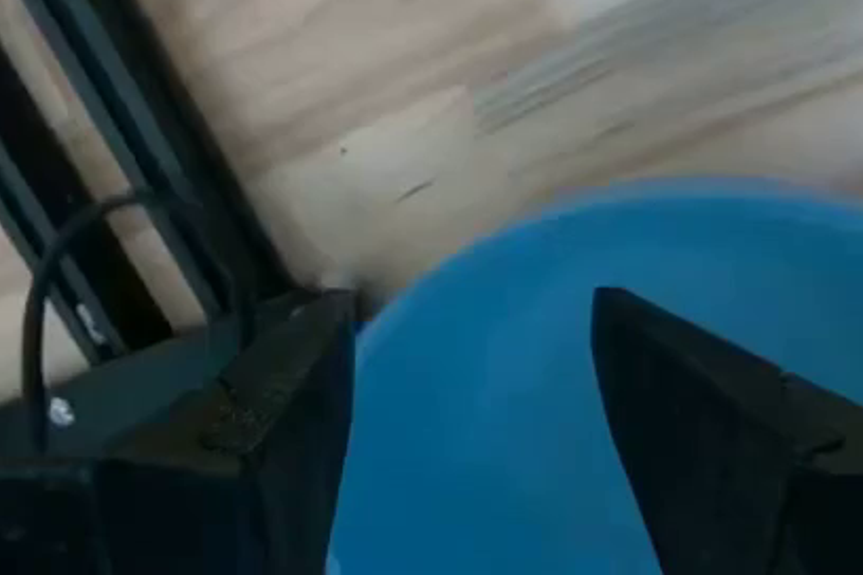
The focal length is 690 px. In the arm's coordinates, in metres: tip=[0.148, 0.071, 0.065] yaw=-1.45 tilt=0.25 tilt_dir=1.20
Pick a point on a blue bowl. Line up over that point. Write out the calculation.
Blue bowl: pixel (468, 428)
Going straight down, the gripper lands at: (507, 225)
Offset right in the picture: about -0.010 m
Offset up in the picture: about -0.063 m
Picture right, in the arm's axes = (cos(yaw), sin(yaw)) = (cos(-1.45), sin(-1.45)) = (0.121, -0.993)
Picture up, in the arm's axes = (-sin(yaw), cos(yaw)) = (0.993, 0.121)
Move = offset right * picture right + offset up * picture up = -0.010 * (0.121, -0.993) + (-0.063) * (0.993, 0.121) = (-0.064, 0.002) m
Target = tip + move = (0.148, 0.071) + (-0.064, 0.002) = (0.084, 0.073) m
Length of the move = sqrt((-0.064)^2 + 0.002^2) = 0.064 m
Already lined up (within 0.02 m)? 0.064 >= 0.02, so no
